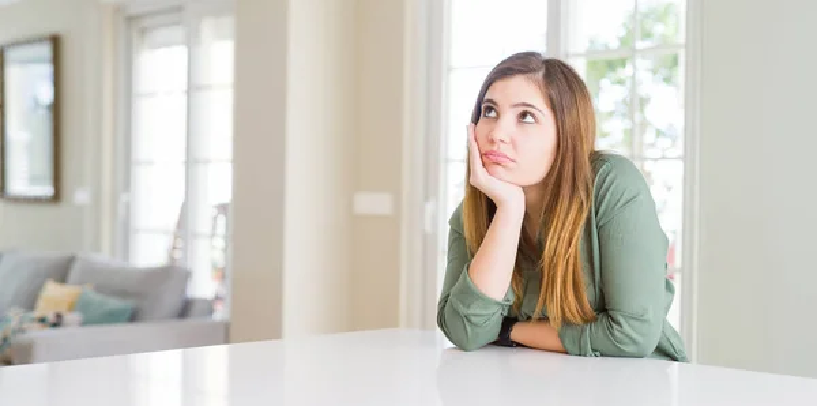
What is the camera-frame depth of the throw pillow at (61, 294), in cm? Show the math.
Edge pixels: (34, 311), (82, 286)
Physical span across the line of sight ≈ 25.9 cm
Span in the image = √((82 − 34)² + (311 − 286)²) = 54 px
Focal length ≈ 1020 px
Distance = focal length × physical span / span in the image = 1020 × 25.9 / 54 = 489.2 cm
